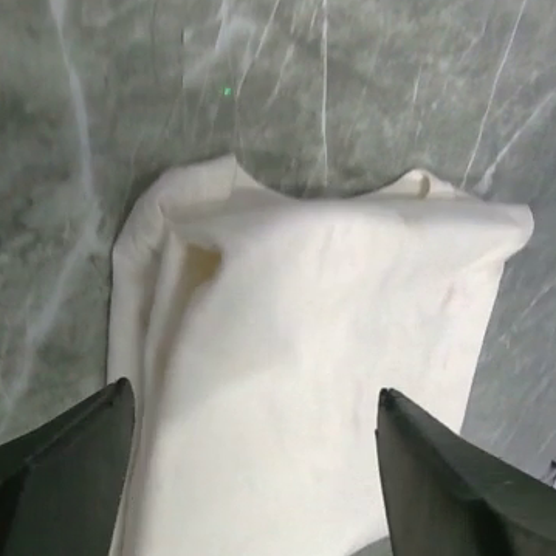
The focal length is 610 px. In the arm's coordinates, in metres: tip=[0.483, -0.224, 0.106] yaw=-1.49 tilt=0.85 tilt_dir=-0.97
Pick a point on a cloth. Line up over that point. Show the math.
Cloth: pixel (268, 308)
Spot straight below the gripper: (76, 288)
Offset right in the image ≈ 0.063 m
Offset up in the image ≈ -0.019 m
Image right, in the arm's axes = (cos(yaw), sin(yaw)) = (cos(-1.49), sin(-1.49)) = (0.081, -0.997)
Image up, in the arm's axes = (-sin(yaw), cos(yaw)) = (0.997, 0.081)
Move = offset right × image right + offset up × image up = 0.063 × (0.081, -0.997) + (-0.019) × (0.997, 0.081) = (-0.014, -0.064) m
Target = tip + move = (0.483, -0.224) + (-0.014, -0.064) = (0.469, -0.288) m
Length of the move = √((-0.014)² + (-0.064)²) = 0.066 m
Lined up before moving (within 0.02 m)? 0.066 ≥ 0.02, so no
